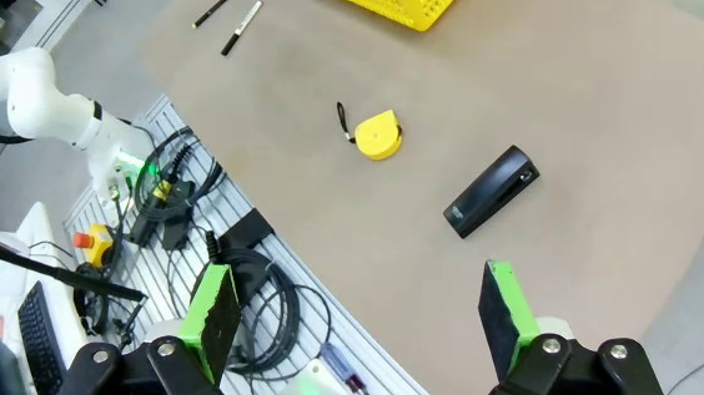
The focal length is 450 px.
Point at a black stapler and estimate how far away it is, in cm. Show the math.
Position in the image: (511, 171)
Opposite edges: (452, 225), (528, 157)
Size in the image = sqrt((528 - 452)**2 + (225 - 157)**2) = 102 px
True size ~ 11.2 cm
Distance from the camera = focal length * true size / size in the image = 450 * 11.2 / 102 = 49.4 cm
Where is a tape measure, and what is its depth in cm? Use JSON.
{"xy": [378, 136], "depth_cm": 59.2}
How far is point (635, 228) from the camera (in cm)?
42.1
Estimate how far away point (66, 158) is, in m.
2.677
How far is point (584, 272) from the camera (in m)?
0.426
